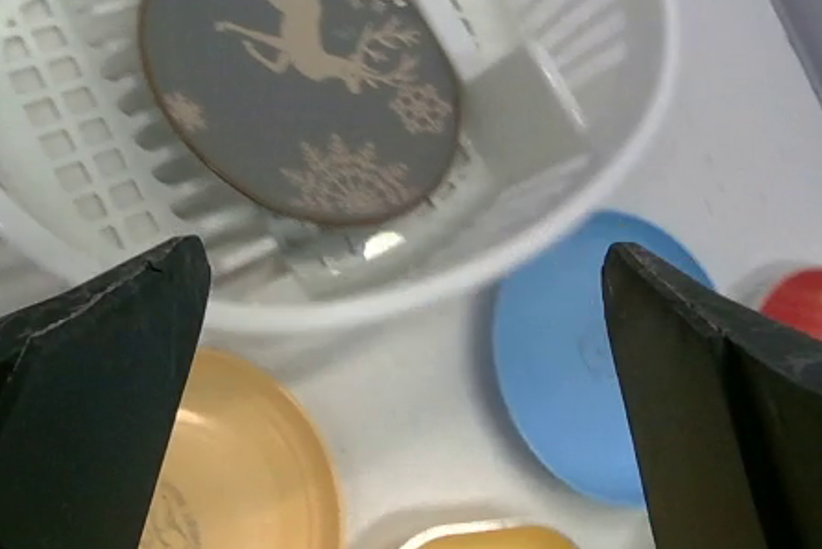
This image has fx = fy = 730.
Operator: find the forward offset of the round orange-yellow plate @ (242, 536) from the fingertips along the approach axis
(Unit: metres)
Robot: 0.014 metres.
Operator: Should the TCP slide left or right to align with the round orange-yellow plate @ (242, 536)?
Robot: Left.
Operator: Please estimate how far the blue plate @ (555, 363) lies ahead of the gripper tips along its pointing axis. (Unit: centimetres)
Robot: 13.4 centimetres.
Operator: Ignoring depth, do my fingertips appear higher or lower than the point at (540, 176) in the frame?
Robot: Lower.
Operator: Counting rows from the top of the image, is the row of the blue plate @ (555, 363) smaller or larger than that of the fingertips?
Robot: Larger.
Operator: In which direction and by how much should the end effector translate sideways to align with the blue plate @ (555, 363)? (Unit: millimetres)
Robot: Right by 92 millimetres.
